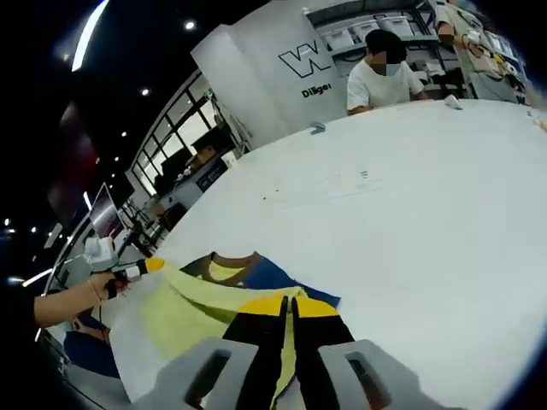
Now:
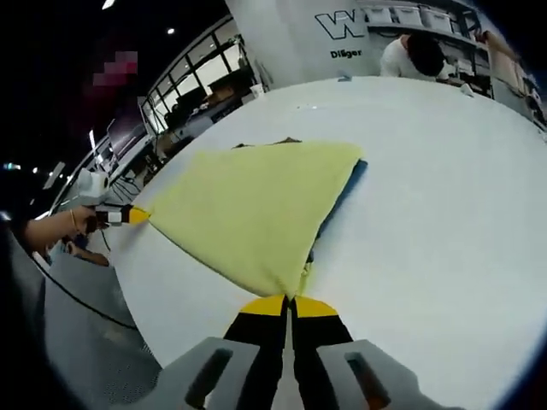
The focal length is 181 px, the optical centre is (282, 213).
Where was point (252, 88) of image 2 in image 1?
[224, 157]
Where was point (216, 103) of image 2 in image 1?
[199, 167]
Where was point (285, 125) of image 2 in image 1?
[247, 237]
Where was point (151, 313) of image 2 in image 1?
out of view
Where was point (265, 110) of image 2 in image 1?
[232, 196]
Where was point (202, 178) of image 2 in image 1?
[168, 322]
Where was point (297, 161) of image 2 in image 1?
hidden
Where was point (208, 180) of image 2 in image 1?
[171, 330]
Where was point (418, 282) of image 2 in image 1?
out of view
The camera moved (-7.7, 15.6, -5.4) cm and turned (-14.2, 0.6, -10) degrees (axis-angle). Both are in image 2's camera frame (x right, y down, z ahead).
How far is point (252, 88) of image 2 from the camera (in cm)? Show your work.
Match in image 1: (224, 157)
Lens distortion: too large to triangulate
Estimated depth ≈ 83.8 cm
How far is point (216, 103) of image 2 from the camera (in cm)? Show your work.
Match in image 1: (199, 167)
Lens distortion: too large to triangulate
Estimated depth ≈ 191.0 cm
